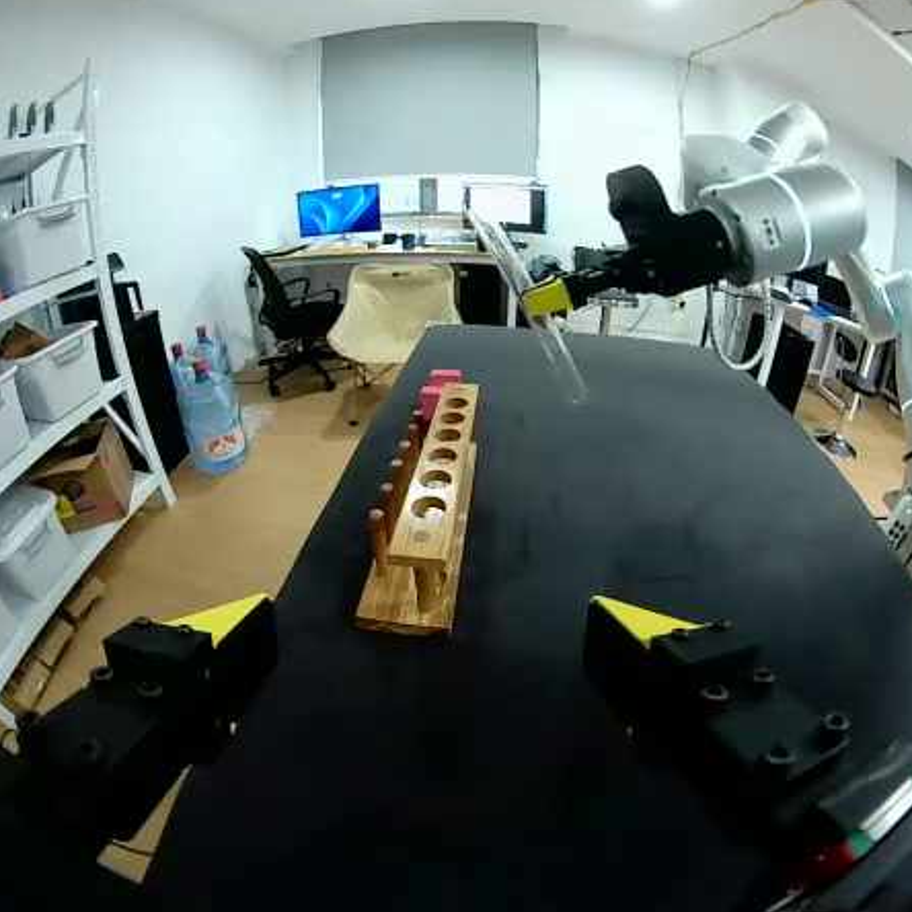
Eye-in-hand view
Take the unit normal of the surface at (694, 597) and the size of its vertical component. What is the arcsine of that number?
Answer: 90 deg
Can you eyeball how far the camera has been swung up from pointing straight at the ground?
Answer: 57 deg
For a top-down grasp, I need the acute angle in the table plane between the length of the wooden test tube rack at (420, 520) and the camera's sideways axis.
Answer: 82 deg
